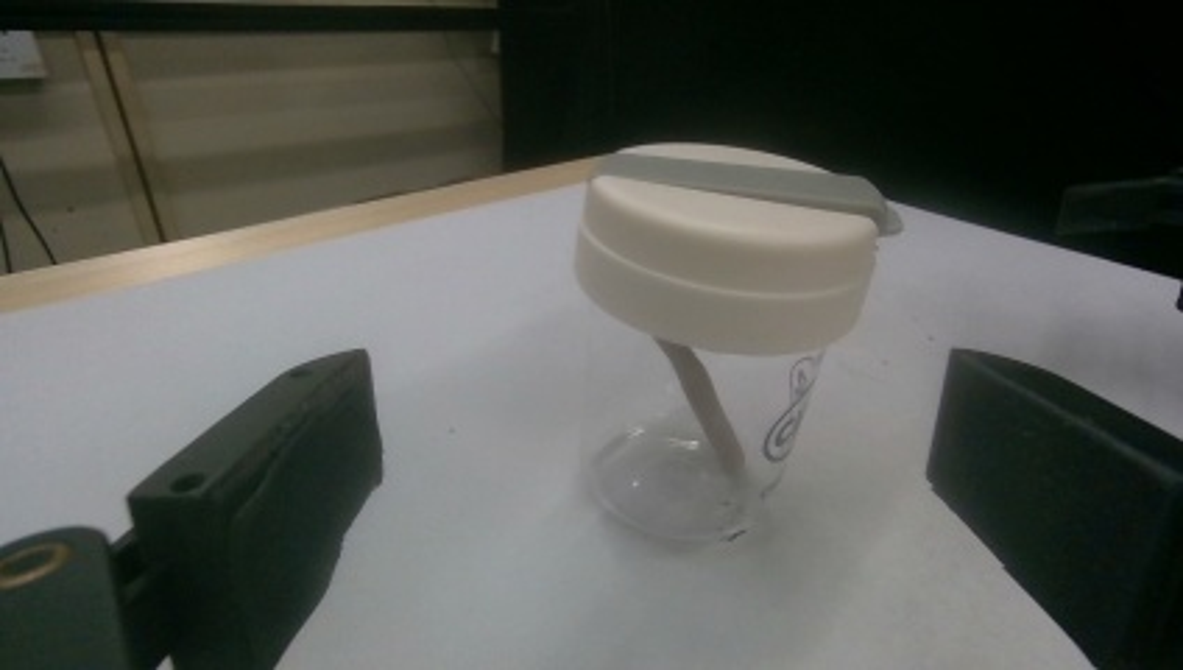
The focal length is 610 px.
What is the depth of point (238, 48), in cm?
122.2
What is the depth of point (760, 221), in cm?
14.3
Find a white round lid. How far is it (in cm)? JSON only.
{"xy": [729, 272], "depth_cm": 14.0}
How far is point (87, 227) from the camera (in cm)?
117.3
